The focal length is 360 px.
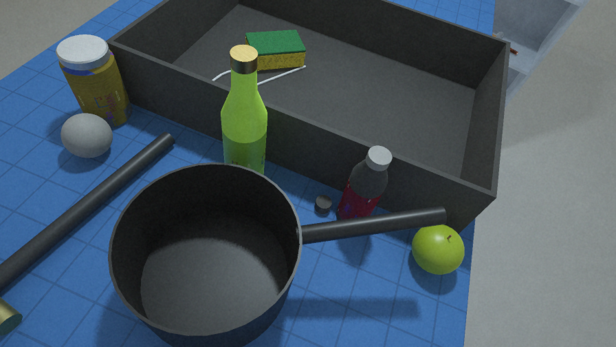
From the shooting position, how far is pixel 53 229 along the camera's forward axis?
0.459 m

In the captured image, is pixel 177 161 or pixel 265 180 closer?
pixel 265 180

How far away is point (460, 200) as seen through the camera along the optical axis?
495mm

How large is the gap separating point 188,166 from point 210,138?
0.610 feet

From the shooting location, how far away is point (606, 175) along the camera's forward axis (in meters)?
2.047

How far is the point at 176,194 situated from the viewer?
461mm

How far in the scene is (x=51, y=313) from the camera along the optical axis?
42.5cm

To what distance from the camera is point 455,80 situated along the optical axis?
2.605 ft

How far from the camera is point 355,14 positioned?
2.533ft

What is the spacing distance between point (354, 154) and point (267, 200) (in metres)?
0.140

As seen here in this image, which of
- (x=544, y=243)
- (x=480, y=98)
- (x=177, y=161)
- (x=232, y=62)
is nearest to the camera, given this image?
(x=232, y=62)

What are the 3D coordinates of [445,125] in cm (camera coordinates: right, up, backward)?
(27.0, 9.4, -70.9)

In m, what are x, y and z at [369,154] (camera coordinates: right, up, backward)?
(0.075, 0.023, -0.438)

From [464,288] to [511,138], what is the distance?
191.7 centimetres

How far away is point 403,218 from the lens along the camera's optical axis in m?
0.408

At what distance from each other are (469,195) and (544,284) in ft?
4.770

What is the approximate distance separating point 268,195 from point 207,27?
0.494m

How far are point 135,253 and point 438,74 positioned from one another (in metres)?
0.693

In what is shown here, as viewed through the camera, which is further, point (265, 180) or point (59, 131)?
point (59, 131)

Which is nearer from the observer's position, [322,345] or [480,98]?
[322,345]

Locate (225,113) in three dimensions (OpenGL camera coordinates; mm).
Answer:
(-103, 75, -448)

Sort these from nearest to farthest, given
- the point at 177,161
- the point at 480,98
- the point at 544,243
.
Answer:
the point at 177,161, the point at 480,98, the point at 544,243

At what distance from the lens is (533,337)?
143.9 cm
